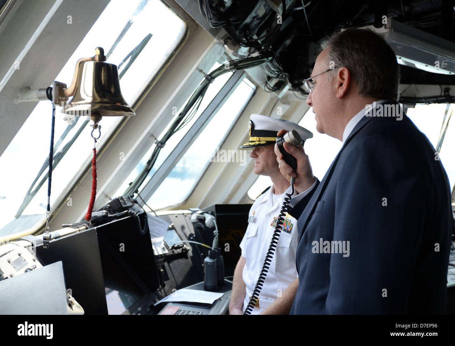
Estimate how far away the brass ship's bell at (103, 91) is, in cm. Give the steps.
Edge pixels: (98, 47), (124, 116)
Real span ≈ 26.6 cm
Span in the image = √((124 − 98)² + (116 − 47)²) = 74 px
Focal length ≈ 340 px
Distance = focal length × real span ÷ span in the image = 340 × 26.6 ÷ 74 = 122.2 cm
